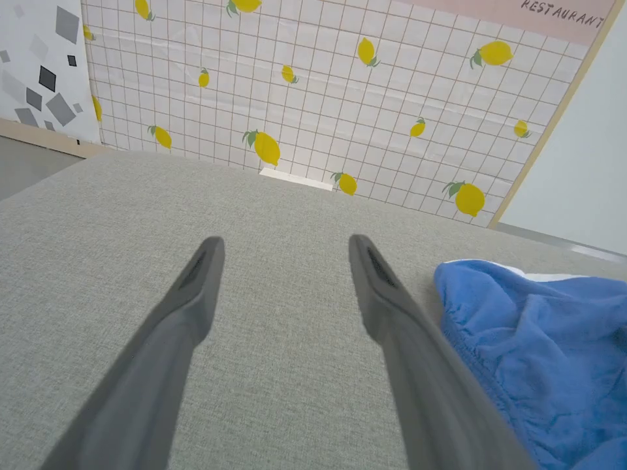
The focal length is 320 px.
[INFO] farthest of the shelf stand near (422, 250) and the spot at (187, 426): no shelf stand in view
[INFO] distance from camera to the spot at (493, 357): 225 mm
